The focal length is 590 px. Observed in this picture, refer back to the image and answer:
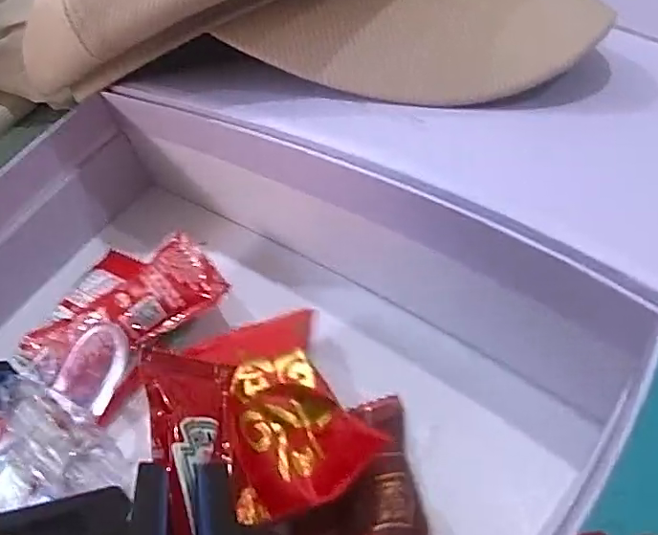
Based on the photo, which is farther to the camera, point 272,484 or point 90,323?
point 90,323

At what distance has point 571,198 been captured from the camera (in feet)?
0.460

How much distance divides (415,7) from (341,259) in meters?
0.087

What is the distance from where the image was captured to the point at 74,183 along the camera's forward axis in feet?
0.748

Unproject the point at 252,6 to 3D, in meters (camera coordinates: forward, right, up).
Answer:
(0.179, -0.021, 0.085)

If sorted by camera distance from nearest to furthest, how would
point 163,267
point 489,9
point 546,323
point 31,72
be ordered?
point 546,323
point 489,9
point 163,267
point 31,72

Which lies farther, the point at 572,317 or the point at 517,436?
the point at 517,436

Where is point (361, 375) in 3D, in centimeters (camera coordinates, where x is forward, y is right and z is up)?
(18.1, 1.1, -3.3)

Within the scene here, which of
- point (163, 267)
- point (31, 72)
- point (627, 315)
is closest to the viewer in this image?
point (627, 315)

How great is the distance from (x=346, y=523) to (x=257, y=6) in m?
0.156

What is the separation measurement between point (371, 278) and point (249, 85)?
0.076 meters

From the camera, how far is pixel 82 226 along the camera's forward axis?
23.8cm

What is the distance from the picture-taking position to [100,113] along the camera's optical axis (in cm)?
22.7

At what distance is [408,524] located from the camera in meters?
0.138

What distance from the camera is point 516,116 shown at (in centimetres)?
17.2

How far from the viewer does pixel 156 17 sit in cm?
17.0

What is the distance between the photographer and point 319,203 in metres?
0.184

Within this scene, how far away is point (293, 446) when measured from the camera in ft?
0.446

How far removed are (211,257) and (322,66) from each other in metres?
0.087

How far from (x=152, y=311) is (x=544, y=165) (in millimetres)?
131

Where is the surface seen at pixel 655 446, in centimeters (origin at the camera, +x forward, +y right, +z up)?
(15.2, 10.2, -4.8)

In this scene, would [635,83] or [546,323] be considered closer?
[546,323]

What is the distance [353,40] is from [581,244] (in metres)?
0.096
